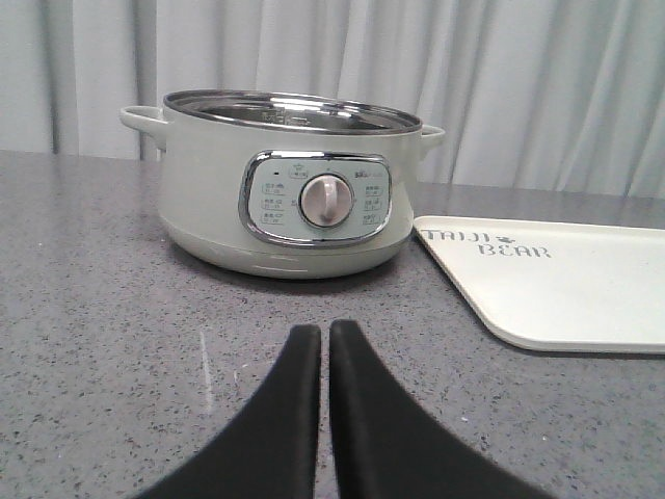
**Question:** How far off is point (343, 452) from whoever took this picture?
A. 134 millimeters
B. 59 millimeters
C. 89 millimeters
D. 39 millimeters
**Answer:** C

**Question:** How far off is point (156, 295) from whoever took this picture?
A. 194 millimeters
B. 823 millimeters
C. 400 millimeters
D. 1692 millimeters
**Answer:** C

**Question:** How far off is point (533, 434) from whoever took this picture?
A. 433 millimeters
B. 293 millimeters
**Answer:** B

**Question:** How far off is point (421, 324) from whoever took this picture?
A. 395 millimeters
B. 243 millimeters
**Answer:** A

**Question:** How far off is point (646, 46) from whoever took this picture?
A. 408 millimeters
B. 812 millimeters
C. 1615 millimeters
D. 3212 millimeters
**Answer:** B

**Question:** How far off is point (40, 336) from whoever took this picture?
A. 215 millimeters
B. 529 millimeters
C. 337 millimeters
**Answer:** C

